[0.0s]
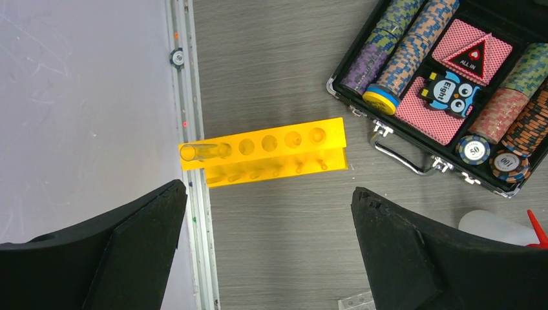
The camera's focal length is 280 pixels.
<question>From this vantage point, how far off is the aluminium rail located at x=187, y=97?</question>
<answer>Around 50.9 centimeters.</answer>
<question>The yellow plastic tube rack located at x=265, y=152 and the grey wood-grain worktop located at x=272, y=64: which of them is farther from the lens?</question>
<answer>The grey wood-grain worktop.</answer>
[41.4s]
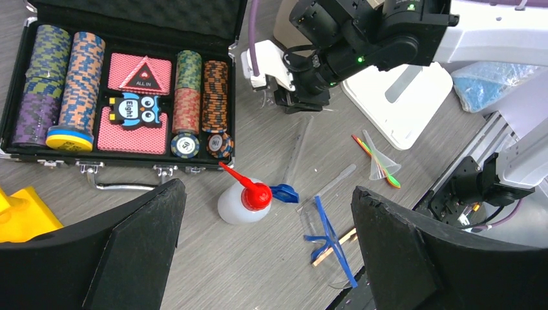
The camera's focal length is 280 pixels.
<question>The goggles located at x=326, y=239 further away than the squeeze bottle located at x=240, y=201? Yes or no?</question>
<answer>Yes.</answer>
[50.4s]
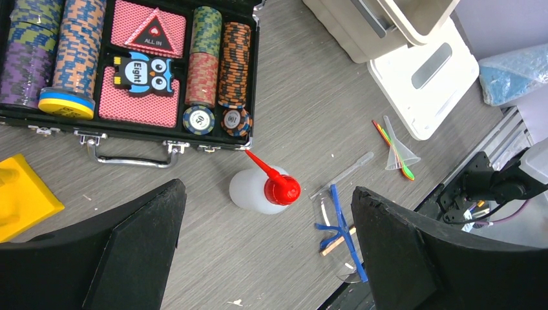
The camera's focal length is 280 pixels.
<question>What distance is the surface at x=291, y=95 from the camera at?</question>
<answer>Around 46.9 centimeters.</answer>
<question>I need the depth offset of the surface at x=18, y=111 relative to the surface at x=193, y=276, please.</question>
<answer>Around -8.3 centimeters.</answer>
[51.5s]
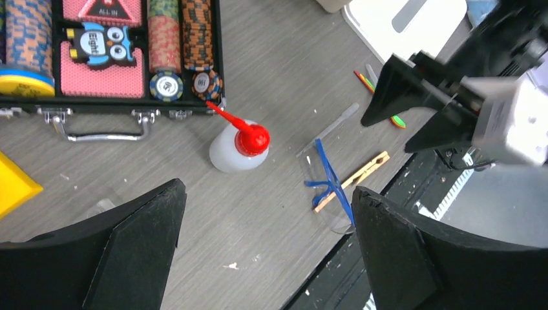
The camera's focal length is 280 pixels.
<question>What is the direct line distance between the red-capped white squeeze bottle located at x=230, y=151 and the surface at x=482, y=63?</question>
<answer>Around 25.2 centimeters.</answer>
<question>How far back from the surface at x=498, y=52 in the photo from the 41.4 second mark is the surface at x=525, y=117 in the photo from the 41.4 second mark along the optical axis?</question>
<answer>Around 44.2 centimeters.</answer>
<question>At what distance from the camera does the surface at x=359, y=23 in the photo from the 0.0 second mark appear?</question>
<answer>Around 43.3 centimeters.</answer>
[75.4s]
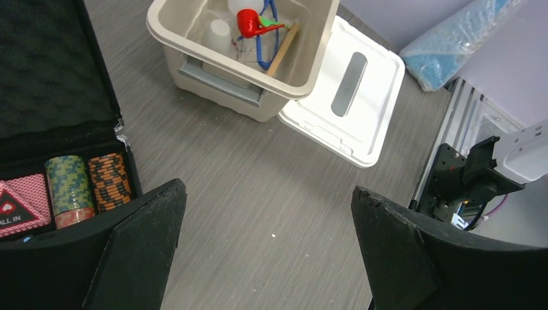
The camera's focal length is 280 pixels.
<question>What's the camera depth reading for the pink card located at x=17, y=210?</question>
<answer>Around 32.6 centimeters.</answer>
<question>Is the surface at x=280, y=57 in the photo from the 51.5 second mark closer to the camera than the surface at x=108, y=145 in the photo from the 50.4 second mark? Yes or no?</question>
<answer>No.</answer>
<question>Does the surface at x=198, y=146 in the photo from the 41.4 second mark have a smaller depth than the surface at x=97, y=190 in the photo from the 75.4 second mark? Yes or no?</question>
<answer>No.</answer>
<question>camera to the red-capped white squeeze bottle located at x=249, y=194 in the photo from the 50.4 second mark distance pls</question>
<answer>Around 33.2 centimeters.</answer>
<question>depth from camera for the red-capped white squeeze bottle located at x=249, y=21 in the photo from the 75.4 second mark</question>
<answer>Around 43.9 centimeters.</answer>
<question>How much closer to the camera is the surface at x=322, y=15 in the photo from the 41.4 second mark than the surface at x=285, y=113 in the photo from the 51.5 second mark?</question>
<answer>14.2 centimeters.</answer>
